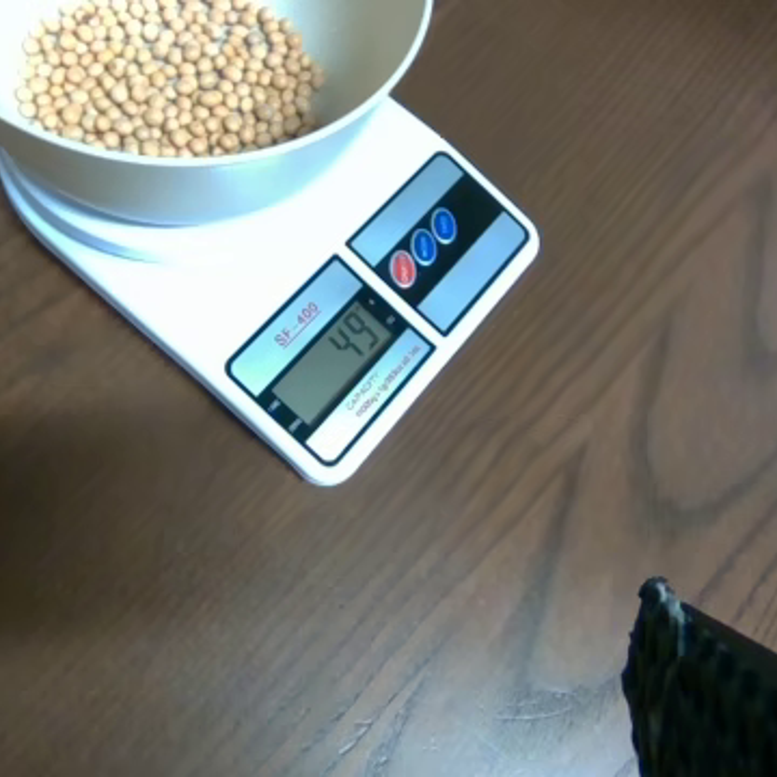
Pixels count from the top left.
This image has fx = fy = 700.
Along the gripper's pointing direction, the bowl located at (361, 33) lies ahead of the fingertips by 21.8 centimeters.
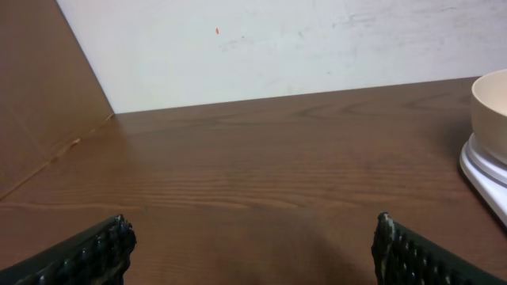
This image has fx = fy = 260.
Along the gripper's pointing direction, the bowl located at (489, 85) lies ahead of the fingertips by 23.2 centimeters.
